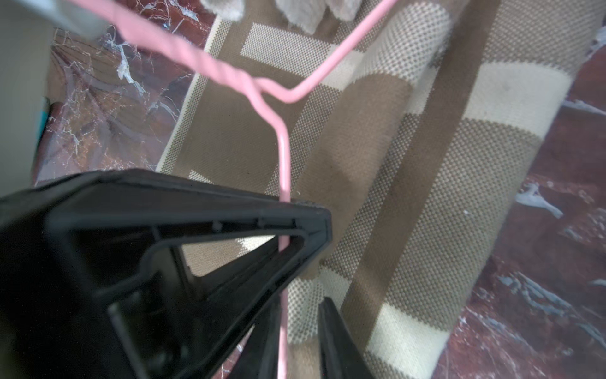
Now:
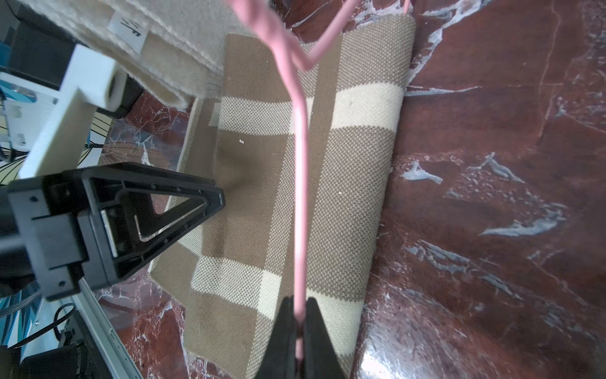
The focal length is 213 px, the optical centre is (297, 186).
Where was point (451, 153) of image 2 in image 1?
[582, 186]
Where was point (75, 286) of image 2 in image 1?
moved
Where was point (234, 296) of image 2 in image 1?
hidden
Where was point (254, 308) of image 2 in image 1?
hidden
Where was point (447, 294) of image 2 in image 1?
[534, 333]
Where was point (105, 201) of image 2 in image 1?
moved
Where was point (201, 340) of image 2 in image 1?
hidden
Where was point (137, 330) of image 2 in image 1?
hidden
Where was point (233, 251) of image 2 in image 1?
hidden
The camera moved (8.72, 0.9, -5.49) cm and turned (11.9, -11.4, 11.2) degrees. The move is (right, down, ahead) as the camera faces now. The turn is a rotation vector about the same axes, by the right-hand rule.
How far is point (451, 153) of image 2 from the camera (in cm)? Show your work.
In image 1: (582, 186)
Lens distortion: small
Corrected for the turn = (582, 186) rotated by (-11.9, 11.4, -11.2) degrees = (738, 157)
Parallax in x = 738 - 451 = 287 px
Pixels from centre = 738 - 297 = 441 px
Depth = (focal length * move right - pixels from centre * move ahead) / parallax = (213 * 8.72 - 441 * (-5.49)) / 287 = (1857.36 - (-2421.09)) / 287 = 4278.45 / 287 = 14.9 cm
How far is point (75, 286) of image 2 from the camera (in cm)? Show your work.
In image 1: it moved, so can't triangulate
Depth by eye ~ 12.2 cm
